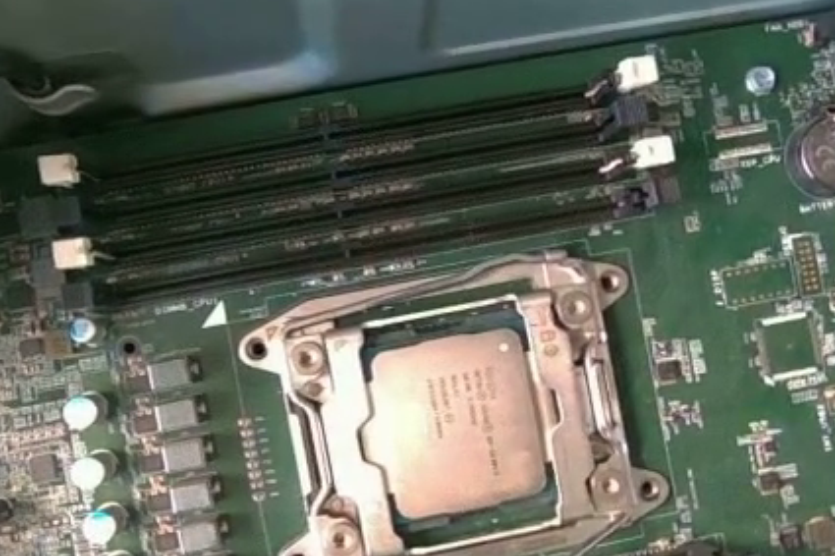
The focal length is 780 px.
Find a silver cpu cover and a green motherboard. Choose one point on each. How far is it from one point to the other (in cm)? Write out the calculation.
Silver cpu cover: at (460, 421), depth ≈ 19.5 cm
Green motherboard: at (146, 313), depth ≈ 19.9 cm
Gap across the image ≈ 8.5 cm
Depth gap = 19.9 - 19.5 = 0.4 cm
Distance = √(gap across the image² + depth gap²) = √(8.5² + 0.4²) = 8.5 cm
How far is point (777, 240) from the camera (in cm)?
21.0
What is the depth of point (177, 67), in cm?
18.6
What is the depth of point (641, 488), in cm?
20.6
